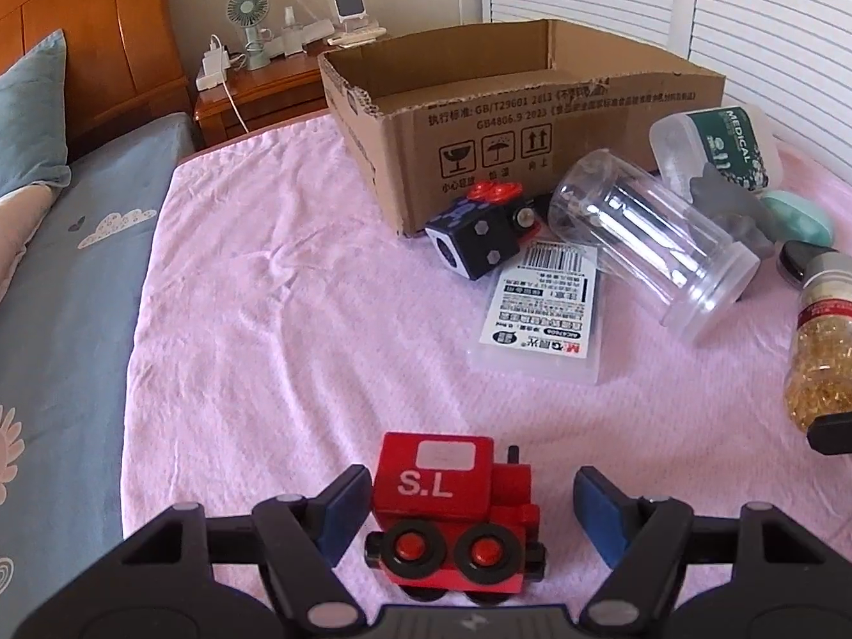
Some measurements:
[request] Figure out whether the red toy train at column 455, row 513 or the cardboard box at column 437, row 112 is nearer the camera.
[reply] The red toy train.
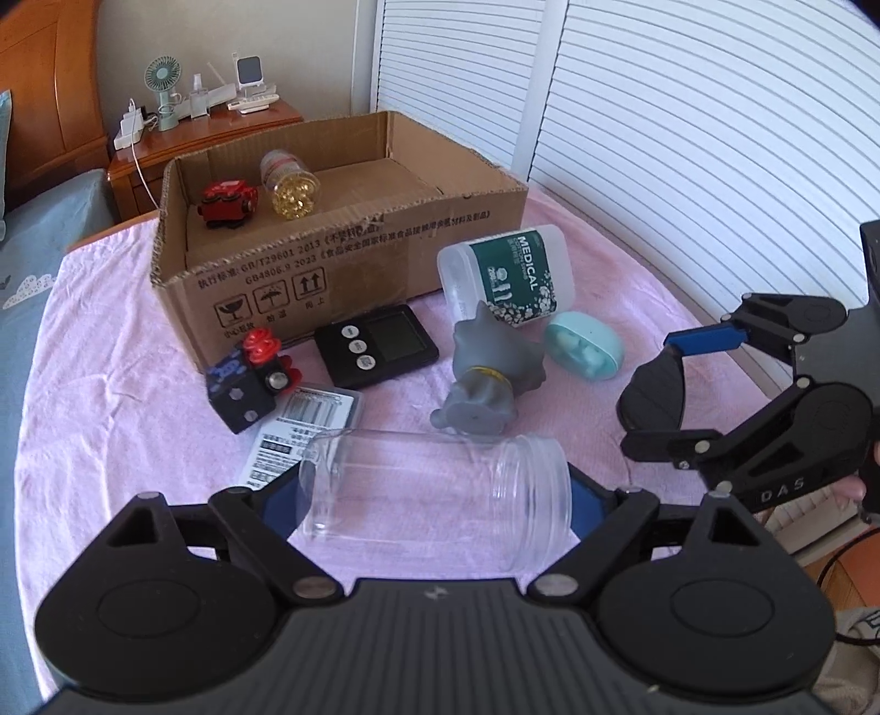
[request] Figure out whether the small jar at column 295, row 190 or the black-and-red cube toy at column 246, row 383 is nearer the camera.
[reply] The black-and-red cube toy.
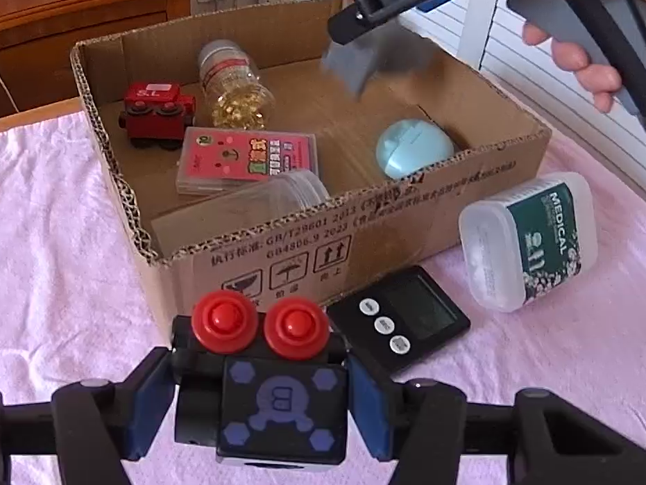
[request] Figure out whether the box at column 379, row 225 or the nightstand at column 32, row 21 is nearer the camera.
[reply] The box.
